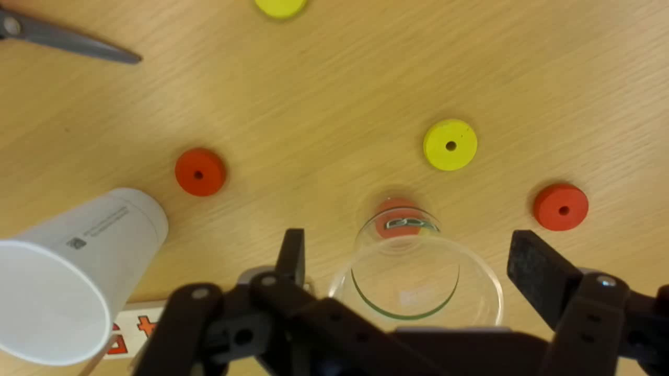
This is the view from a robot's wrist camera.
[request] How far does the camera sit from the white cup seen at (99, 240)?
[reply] About 23.7 cm from the camera.
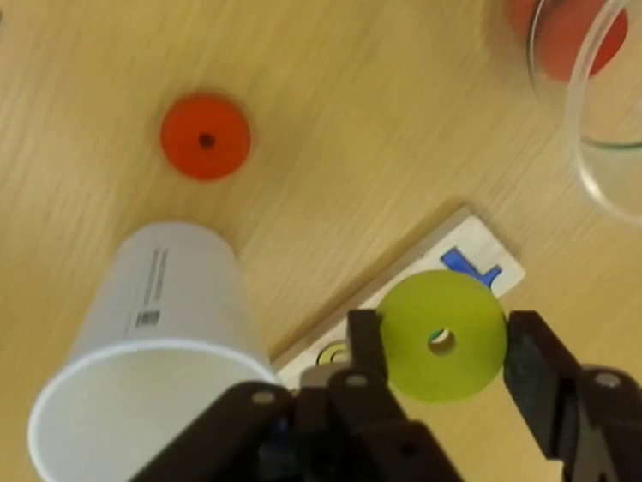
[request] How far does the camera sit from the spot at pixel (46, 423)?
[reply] About 21.1 cm from the camera.
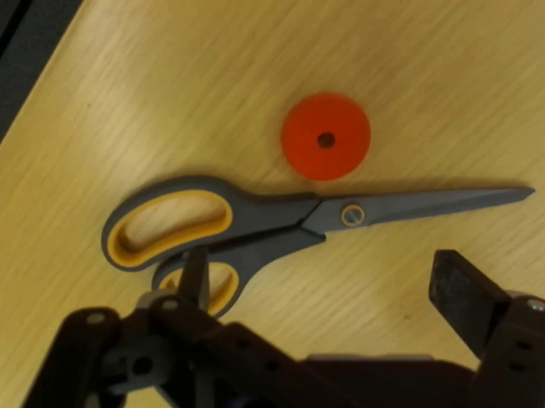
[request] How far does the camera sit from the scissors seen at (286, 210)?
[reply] About 19.2 cm from the camera.
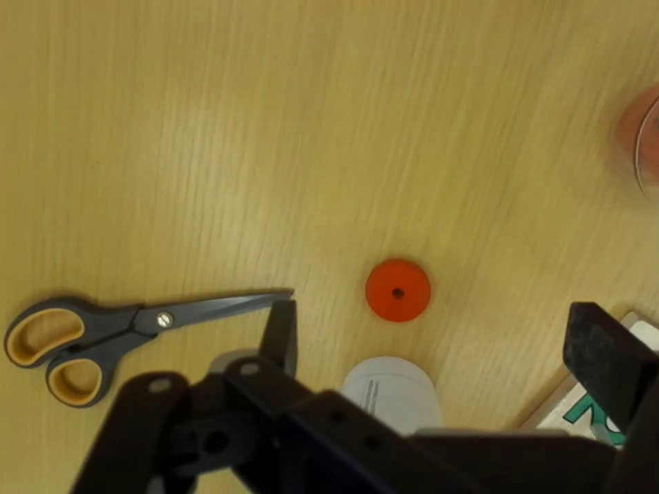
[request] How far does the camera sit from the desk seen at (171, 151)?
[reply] About 28.9 cm from the camera.
